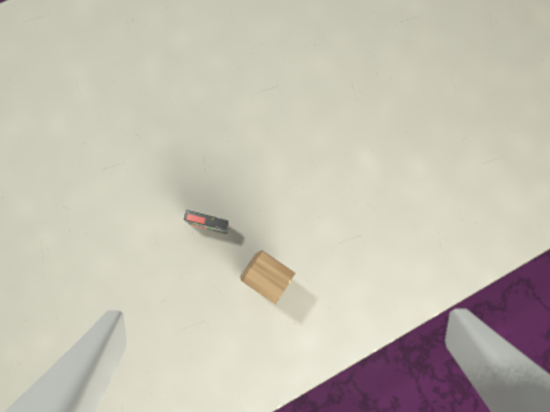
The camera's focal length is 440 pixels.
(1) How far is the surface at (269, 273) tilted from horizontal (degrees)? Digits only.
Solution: 0
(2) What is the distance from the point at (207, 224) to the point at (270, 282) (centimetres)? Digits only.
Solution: 9
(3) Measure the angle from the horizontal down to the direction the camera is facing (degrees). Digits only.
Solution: 81
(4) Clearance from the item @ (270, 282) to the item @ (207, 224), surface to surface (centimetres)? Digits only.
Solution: 3
